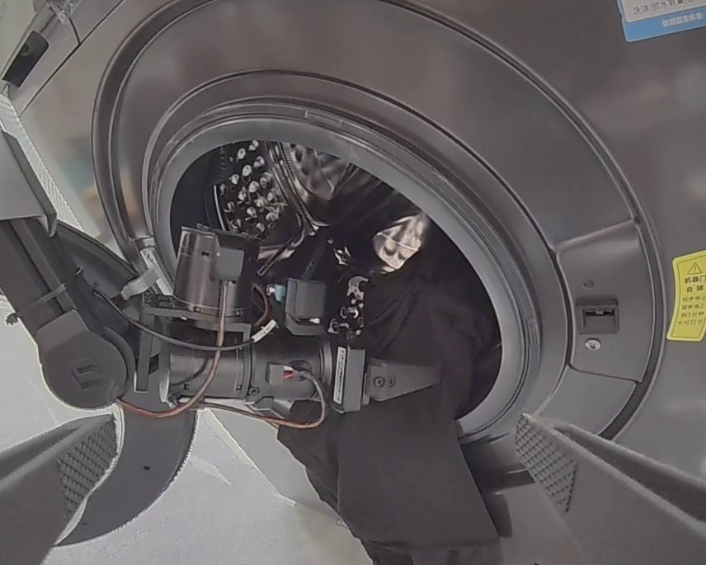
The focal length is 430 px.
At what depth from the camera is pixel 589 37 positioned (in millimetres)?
129

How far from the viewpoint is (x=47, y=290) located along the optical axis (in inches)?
8.62

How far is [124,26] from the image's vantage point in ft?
0.694

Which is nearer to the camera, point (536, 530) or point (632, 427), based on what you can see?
point (632, 427)

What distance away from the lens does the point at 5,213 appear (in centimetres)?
18.8

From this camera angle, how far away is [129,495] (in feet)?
1.520

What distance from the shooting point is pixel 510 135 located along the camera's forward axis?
173 mm

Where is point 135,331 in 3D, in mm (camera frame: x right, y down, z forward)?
(-140, 36, 261)

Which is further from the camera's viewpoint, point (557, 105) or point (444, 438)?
point (444, 438)

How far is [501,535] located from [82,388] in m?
0.429

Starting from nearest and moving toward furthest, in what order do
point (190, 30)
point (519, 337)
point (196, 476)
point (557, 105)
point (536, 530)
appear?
point (557, 105), point (190, 30), point (519, 337), point (536, 530), point (196, 476)

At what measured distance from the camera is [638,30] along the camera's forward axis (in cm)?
11.9

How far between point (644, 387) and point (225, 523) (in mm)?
729

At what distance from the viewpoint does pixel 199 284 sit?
0.887 feet

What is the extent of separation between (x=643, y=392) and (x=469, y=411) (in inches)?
5.11

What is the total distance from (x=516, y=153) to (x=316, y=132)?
0.329ft

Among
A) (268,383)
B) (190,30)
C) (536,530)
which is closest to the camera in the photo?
(190,30)

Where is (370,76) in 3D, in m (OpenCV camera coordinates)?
(0.009, -0.093, 0.181)

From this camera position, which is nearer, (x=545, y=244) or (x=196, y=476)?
(x=545, y=244)

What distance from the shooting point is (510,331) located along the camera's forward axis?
24.5 centimetres

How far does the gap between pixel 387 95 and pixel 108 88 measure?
21.3 cm

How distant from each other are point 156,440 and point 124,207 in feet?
0.880

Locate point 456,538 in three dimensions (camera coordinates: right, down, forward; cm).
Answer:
(10.0, 24.4, 38.5)
